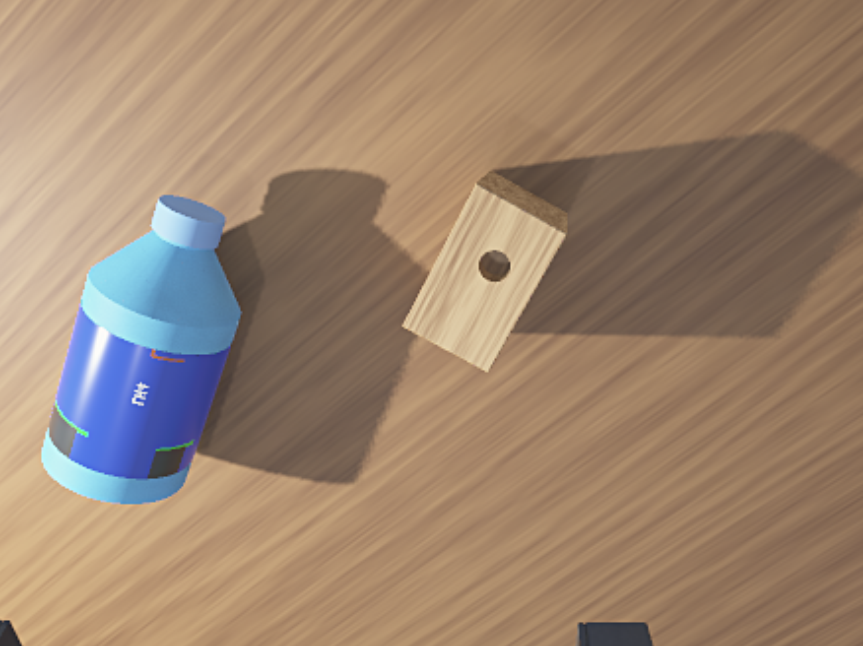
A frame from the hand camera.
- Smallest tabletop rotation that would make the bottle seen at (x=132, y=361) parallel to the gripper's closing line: 67 degrees
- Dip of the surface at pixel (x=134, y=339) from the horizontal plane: 8 degrees
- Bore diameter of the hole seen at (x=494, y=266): 1.3cm
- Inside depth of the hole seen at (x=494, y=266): 1.5cm
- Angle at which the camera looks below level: 72 degrees
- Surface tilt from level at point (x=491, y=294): 0 degrees
